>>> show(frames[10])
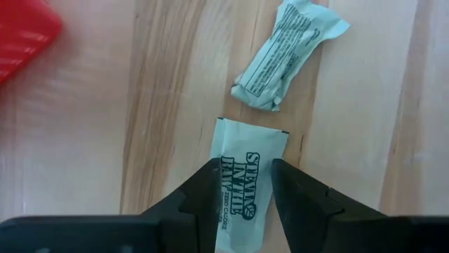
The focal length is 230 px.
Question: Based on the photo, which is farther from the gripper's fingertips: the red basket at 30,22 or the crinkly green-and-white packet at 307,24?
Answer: red basket

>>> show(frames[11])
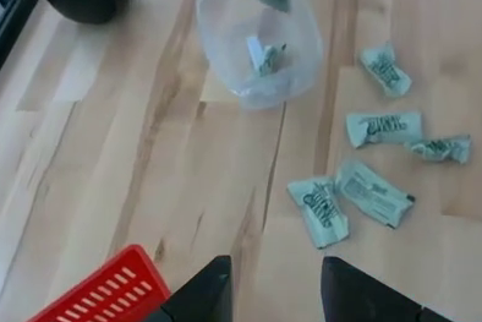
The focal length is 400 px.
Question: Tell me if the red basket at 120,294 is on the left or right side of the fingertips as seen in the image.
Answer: left

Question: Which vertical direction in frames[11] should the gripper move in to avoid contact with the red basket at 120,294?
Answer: up

